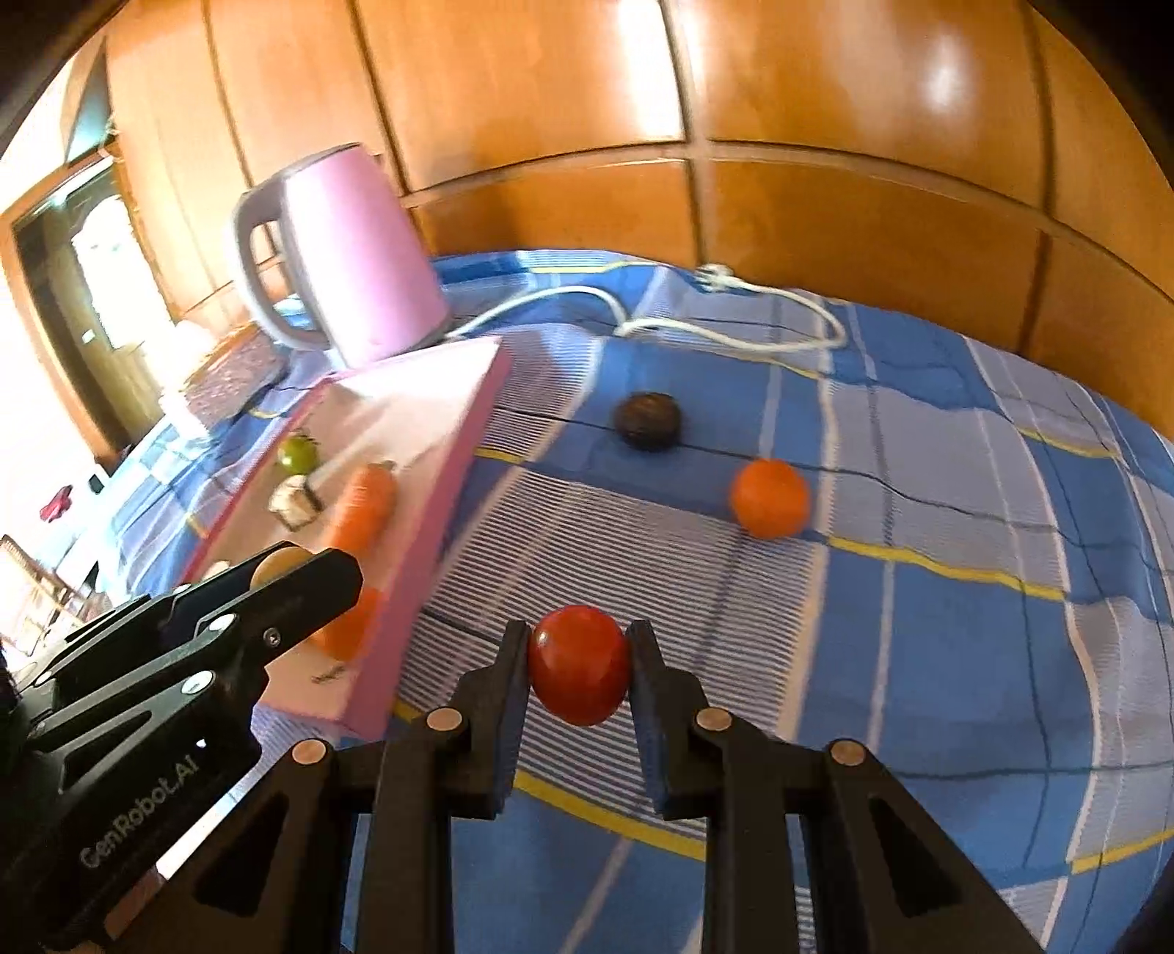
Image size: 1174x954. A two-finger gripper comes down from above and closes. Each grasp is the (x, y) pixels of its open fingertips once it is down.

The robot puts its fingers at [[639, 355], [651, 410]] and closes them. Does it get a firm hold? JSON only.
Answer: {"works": false, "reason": "finger_hits_object"}

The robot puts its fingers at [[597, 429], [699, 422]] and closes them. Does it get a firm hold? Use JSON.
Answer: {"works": true}

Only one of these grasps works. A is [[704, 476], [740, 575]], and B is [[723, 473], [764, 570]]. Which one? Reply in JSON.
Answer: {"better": "B", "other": "slips"}

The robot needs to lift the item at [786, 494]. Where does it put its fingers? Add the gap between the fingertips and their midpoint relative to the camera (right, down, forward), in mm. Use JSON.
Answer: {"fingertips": [[710, 500], [825, 527]], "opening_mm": 59, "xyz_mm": [92, 0, 205]}

